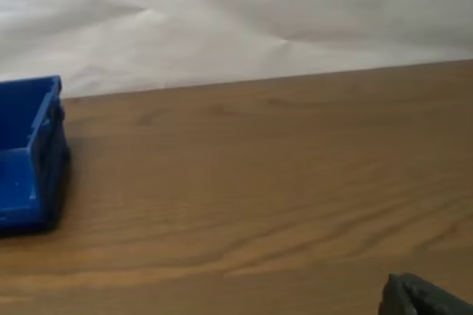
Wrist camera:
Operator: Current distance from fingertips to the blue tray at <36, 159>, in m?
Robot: 0.279 metres
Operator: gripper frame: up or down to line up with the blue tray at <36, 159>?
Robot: down
